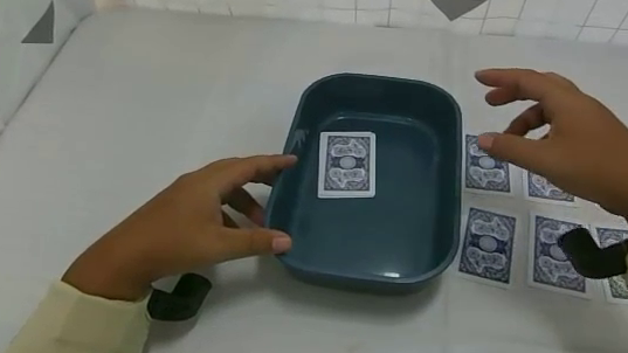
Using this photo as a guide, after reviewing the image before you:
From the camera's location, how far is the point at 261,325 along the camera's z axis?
495 mm

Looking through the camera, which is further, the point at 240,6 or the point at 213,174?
the point at 240,6

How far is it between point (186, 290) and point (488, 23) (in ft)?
1.673

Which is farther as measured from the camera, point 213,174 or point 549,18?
point 549,18

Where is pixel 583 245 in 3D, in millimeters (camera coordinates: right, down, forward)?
(201, 57, 412)

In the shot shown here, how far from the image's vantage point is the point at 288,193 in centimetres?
56.6

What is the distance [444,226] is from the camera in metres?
0.529

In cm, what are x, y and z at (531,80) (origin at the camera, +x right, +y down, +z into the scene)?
(16.7, -8.1, 40.7)

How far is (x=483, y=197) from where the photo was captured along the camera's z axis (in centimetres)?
56.1

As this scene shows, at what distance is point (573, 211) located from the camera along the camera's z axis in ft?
1.799

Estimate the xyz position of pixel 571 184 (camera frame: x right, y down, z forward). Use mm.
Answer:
(179, 7, 378)

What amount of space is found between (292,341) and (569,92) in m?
0.310

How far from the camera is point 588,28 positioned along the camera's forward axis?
2.242 feet

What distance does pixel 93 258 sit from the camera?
1.421 ft

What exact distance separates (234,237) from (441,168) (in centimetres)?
24.0

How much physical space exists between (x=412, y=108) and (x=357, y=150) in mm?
93

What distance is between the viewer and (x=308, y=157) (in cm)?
58.8

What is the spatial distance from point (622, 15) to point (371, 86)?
0.340m

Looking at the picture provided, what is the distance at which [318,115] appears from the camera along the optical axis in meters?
0.609

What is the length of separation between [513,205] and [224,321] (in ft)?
0.976
